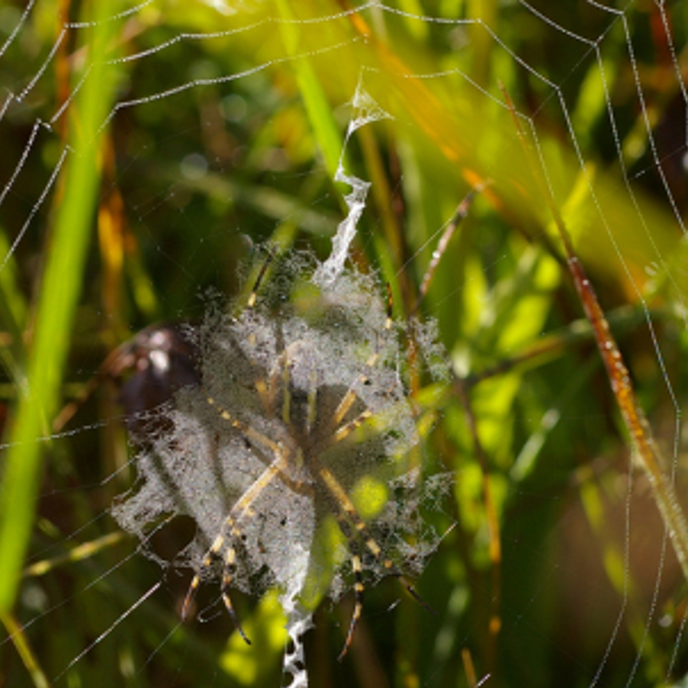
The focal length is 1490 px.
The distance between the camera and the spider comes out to 0.175 m.
